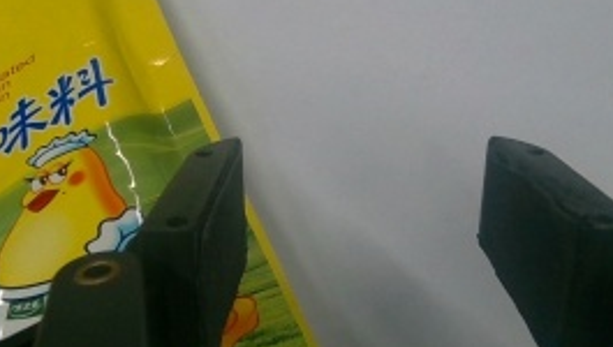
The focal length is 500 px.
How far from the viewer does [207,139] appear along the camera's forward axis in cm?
13.9

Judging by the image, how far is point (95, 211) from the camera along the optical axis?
0.394 ft

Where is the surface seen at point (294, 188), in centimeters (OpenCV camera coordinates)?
(-0.3, 0.4, 14.9)

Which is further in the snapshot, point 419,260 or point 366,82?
point 366,82

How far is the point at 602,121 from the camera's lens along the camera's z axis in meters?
0.152

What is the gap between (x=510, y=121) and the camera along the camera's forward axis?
6.10 inches

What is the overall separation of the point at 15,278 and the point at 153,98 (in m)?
0.058

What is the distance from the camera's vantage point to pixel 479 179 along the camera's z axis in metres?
0.146

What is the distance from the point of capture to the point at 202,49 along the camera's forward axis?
0.179 meters

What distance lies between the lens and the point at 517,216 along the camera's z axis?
0.084m

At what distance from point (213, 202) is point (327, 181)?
74mm

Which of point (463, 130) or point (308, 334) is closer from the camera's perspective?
point (308, 334)

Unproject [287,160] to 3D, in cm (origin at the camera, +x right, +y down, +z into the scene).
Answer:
(-0.5, -0.4, 15.4)

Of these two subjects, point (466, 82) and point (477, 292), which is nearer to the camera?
point (477, 292)

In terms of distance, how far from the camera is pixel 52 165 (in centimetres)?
13.0

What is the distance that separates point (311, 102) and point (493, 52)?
0.066 m

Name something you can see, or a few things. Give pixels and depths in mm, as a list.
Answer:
- yellow bouillon pouch (5,244): 121 mm

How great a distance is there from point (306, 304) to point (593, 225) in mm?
80
